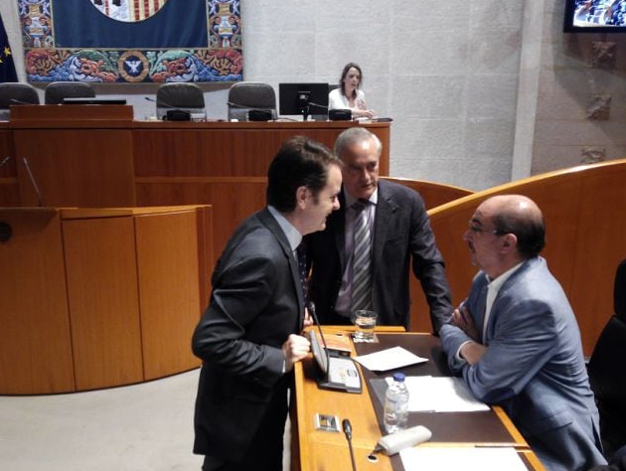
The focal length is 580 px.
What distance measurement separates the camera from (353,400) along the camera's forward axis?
166cm

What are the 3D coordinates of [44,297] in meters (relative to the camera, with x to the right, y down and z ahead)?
(-1.56, 0.36, 3.37)

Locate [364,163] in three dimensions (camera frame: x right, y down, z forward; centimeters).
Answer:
(21, -30, 240)

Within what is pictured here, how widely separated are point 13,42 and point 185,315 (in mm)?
5422

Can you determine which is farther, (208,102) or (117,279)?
(208,102)

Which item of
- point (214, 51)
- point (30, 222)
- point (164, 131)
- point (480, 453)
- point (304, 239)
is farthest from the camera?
point (214, 51)

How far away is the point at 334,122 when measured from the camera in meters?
4.37

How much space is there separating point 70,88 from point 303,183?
201 inches

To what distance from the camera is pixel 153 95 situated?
24.3 ft

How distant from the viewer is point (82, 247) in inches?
132

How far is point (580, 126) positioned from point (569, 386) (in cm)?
532

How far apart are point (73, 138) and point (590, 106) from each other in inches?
203

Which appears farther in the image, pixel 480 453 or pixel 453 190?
pixel 453 190

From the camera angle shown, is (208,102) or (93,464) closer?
(93,464)

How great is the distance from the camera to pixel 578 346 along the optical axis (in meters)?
1.71

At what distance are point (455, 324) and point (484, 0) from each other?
19.9ft

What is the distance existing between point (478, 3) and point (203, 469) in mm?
6730

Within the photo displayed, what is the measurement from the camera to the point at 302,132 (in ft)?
14.3

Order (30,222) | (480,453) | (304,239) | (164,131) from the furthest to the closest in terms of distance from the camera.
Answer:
(164,131) → (30,222) → (304,239) → (480,453)

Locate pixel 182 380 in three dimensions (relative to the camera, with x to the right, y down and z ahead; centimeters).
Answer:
(-83, 92, 367)

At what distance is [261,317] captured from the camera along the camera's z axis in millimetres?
1720

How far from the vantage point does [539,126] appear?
6.41 meters

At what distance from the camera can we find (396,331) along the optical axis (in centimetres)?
227
